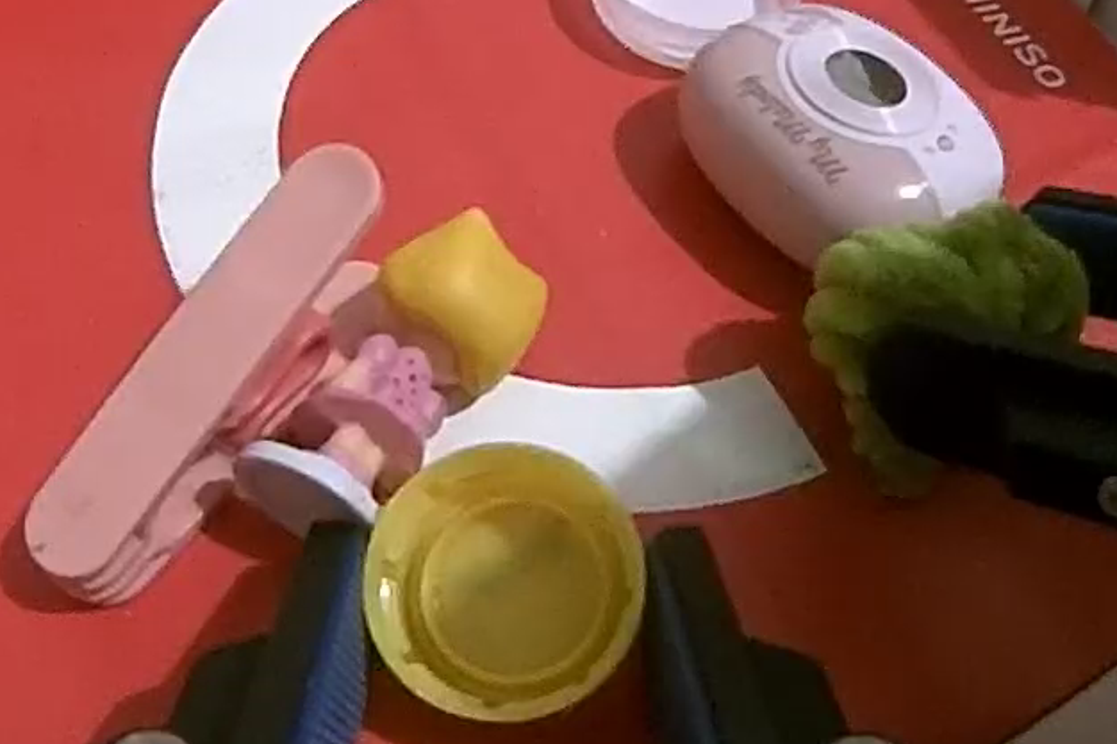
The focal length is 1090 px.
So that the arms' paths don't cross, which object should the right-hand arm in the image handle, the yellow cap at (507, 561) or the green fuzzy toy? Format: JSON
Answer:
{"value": "the green fuzzy toy"}
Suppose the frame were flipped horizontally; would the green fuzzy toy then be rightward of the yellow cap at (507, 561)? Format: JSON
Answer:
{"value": "no"}
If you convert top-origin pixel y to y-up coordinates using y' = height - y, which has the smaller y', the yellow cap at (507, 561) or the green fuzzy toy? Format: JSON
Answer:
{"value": "the yellow cap"}
